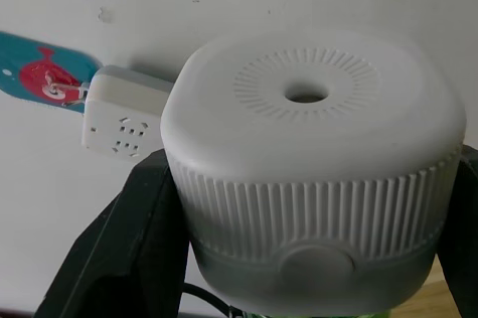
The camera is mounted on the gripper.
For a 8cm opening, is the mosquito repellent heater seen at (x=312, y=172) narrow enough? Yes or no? Yes.
